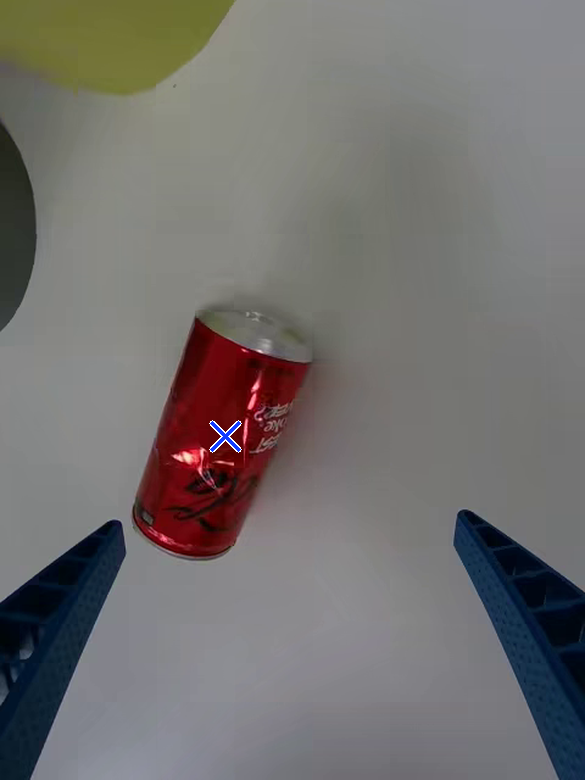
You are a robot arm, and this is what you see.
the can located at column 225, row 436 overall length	12 centimeters
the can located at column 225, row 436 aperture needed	5 centimeters
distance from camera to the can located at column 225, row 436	19 centimeters
